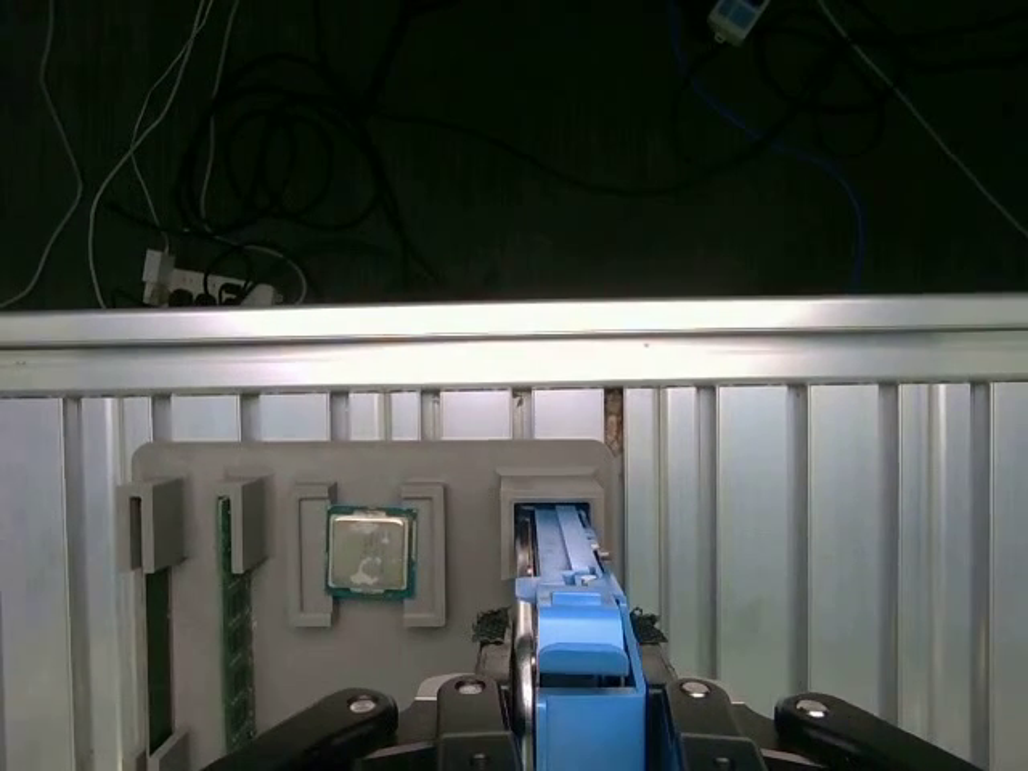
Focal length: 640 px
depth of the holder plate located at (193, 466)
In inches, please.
I'd estimate 11 in.
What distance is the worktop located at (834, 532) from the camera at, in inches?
I'd estimate 11 in.
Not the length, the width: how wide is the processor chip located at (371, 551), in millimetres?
Maybe 35 mm.
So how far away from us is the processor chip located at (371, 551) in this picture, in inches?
Depth: 10 in.
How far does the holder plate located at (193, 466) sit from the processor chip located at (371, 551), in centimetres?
Straight line: 9 cm.
